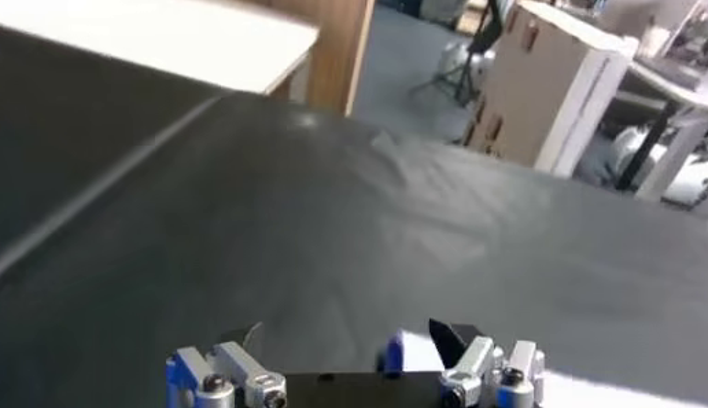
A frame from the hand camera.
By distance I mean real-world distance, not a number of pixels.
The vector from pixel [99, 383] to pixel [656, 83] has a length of 160.5 cm.
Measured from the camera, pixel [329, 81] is 116.0 cm away.
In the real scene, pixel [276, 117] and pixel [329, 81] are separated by 59.9 cm, point to point.
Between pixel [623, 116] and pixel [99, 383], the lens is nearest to pixel [99, 383].
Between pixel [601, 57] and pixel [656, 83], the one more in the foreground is pixel [601, 57].
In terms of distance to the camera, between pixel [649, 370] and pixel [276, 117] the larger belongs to pixel [276, 117].
